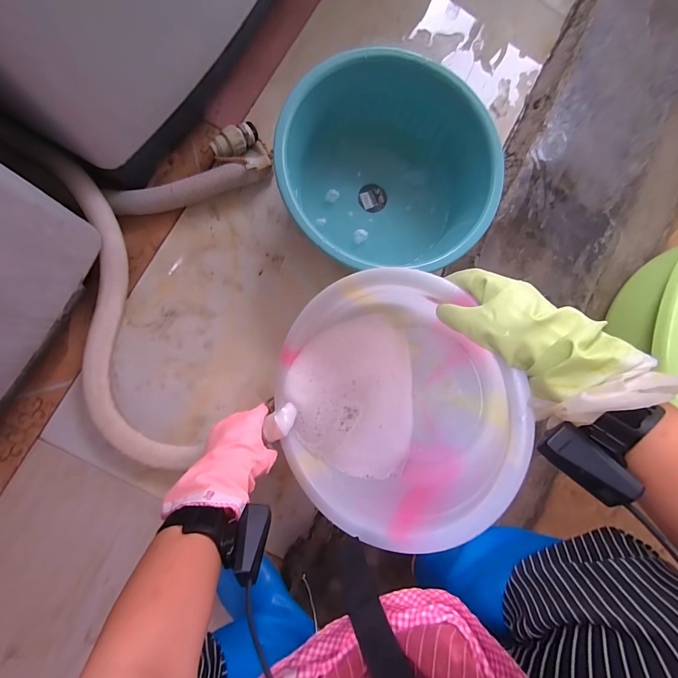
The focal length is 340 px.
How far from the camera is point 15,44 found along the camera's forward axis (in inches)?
12.27

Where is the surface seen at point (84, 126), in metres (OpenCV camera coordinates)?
(-0.304, -0.254, 0.402)

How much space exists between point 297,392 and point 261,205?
33.8 centimetres

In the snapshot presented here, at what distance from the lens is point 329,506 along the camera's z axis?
466mm

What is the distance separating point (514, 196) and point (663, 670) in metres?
0.634

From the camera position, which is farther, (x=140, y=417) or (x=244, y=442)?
(x=140, y=417)

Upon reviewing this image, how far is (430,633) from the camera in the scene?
297 millimetres

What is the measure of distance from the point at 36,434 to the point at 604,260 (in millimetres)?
1036

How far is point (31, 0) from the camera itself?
0.302 m

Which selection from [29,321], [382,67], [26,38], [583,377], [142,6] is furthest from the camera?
[382,67]

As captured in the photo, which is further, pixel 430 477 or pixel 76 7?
pixel 430 477

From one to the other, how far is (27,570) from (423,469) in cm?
62.0

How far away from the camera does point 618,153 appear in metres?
0.659

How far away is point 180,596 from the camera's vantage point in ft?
0.900

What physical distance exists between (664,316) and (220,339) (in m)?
0.675

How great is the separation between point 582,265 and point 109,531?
0.944 meters

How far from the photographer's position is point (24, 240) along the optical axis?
1.215ft

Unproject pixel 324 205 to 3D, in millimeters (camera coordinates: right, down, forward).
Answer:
(-26, -234, 591)

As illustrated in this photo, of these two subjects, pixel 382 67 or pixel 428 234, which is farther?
pixel 428 234

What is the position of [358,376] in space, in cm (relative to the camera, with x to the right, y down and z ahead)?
(3.1, 5.8, 52.4)

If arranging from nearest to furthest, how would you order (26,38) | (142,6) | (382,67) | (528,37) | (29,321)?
(26,38) → (142,6) → (29,321) → (382,67) → (528,37)

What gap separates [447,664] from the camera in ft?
0.891

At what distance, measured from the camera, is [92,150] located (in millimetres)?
437
